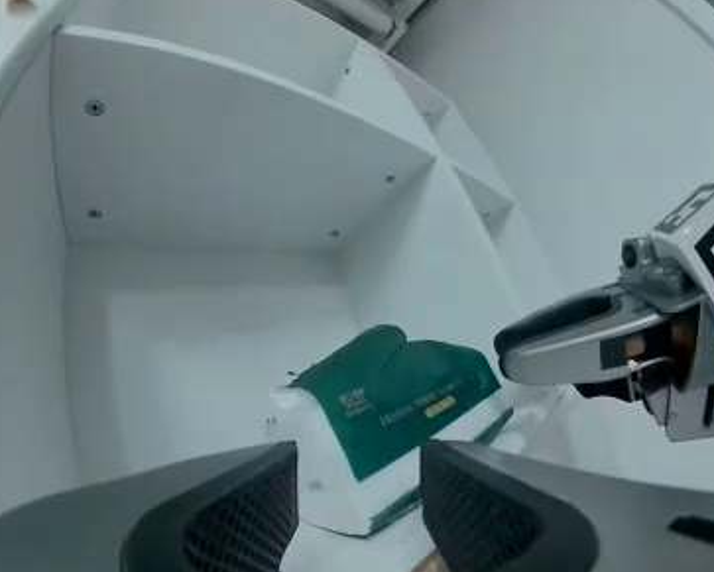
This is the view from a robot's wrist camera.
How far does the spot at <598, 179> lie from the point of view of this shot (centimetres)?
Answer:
64.0 cm
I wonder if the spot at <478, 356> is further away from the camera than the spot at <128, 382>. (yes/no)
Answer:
No
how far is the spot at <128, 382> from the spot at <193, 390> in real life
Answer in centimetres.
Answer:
6.8 cm
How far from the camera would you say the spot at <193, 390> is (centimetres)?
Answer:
28.8 cm
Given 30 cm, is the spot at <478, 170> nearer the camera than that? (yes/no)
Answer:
No
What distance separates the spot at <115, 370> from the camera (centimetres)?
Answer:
24.6 cm
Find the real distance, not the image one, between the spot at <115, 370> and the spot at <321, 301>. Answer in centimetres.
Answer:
28.6 cm
